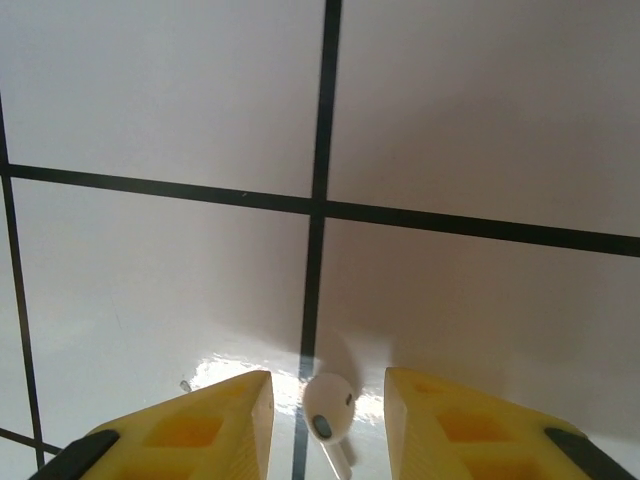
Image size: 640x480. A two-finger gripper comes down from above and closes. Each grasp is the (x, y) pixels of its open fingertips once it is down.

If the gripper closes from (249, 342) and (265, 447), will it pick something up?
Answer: No

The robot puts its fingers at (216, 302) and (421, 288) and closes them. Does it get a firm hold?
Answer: No

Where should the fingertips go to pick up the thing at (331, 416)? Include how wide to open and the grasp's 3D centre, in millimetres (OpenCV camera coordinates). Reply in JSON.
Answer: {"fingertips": [[322, 345], [334, 456]], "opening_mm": 32, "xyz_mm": [2, 41, 102]}

